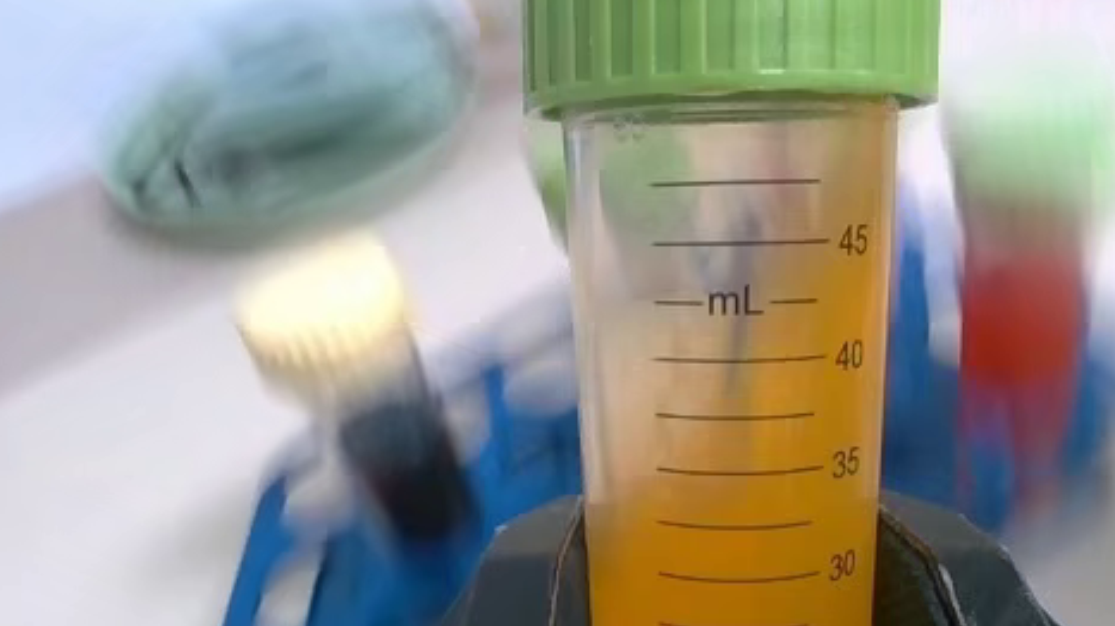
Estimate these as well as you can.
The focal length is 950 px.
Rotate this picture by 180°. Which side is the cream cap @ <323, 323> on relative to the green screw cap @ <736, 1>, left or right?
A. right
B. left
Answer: A.
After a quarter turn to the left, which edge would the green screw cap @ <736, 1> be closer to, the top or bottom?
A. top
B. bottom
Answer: A.
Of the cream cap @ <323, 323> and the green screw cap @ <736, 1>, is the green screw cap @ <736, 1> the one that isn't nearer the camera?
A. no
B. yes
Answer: A.
